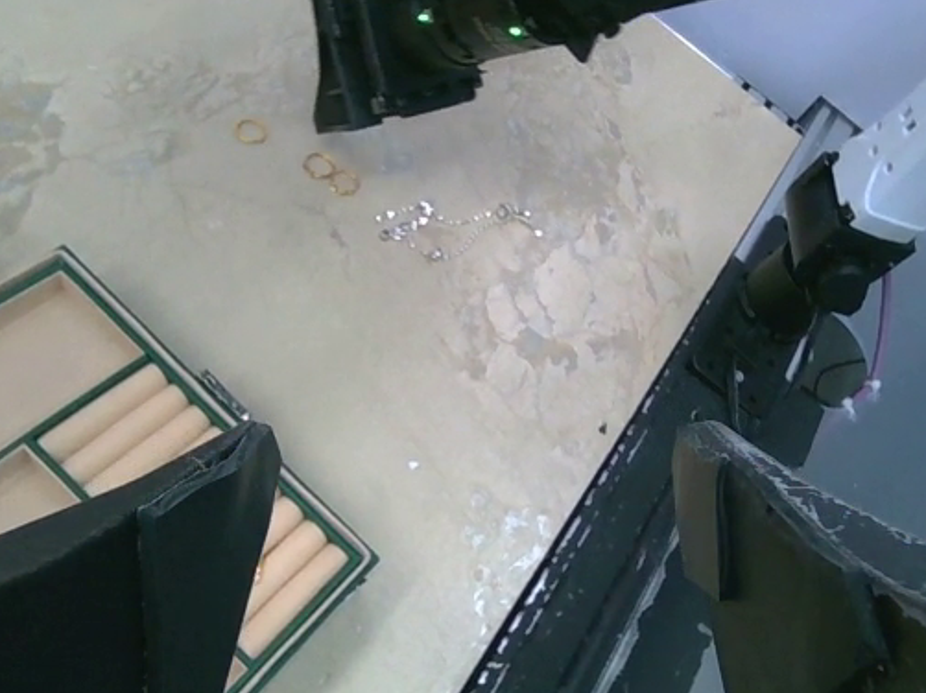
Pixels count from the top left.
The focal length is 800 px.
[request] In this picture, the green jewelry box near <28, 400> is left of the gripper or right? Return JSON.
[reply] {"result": "left"}
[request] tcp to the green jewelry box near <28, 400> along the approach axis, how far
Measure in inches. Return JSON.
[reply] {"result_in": 5.5}
